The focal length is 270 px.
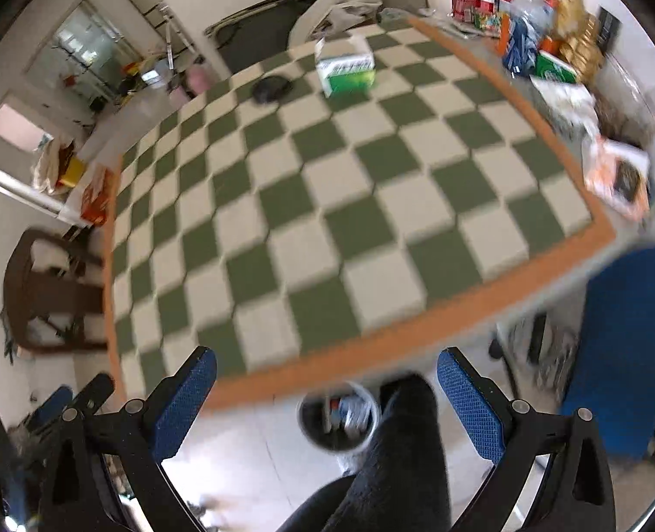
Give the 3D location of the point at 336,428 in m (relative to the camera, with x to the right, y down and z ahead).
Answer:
(0.032, 0.550, 0.787)

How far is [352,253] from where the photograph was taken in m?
0.314

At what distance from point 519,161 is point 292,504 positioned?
1448 millimetres

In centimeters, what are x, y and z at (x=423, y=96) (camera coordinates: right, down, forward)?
(15.9, -28.3, 36.0)

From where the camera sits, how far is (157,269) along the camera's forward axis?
38.9 cm

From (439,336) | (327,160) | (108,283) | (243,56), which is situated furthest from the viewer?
(243,56)

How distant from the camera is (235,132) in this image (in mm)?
429

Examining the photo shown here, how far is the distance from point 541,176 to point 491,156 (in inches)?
3.32

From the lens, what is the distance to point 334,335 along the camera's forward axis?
0.293 meters

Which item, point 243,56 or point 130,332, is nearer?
point 130,332

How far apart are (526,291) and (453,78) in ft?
1.273

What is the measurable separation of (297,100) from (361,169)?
209 mm

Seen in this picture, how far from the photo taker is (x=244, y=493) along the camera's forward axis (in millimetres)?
924

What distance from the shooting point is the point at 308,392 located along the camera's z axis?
28.2 centimetres

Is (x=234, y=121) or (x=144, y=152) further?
(x=144, y=152)

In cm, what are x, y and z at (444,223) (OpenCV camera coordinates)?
(14.0, -5.2, 29.8)

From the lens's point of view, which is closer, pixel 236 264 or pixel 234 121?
pixel 236 264

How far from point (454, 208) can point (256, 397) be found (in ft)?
1.107

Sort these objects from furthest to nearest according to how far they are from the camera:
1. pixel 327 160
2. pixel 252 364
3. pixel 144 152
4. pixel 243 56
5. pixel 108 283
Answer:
1. pixel 243 56
2. pixel 144 152
3. pixel 108 283
4. pixel 327 160
5. pixel 252 364

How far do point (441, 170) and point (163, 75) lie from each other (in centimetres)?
374.7

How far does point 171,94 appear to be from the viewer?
3.471ft

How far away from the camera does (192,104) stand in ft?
1.687

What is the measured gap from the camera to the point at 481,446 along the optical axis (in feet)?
0.219
